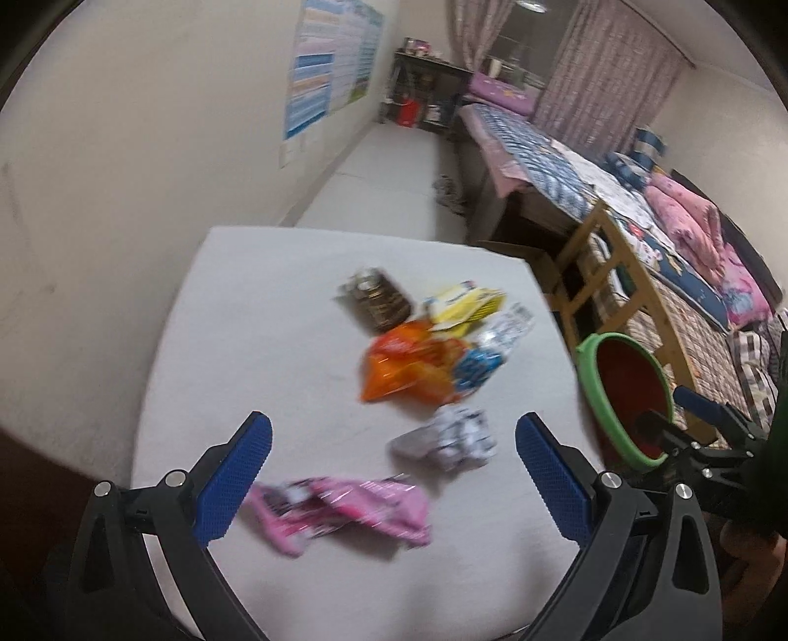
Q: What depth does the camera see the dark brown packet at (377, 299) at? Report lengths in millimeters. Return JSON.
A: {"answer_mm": 356}
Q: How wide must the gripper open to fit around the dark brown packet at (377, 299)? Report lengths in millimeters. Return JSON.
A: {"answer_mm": 53}
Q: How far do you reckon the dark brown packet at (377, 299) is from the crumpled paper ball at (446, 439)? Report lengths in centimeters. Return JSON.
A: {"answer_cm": 18.3}
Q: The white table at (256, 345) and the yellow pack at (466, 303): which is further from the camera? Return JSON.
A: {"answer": "yellow pack"}
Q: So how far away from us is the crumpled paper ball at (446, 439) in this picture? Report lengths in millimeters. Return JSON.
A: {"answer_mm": 244}
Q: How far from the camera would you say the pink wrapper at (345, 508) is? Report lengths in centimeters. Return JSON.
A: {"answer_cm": 19.9}
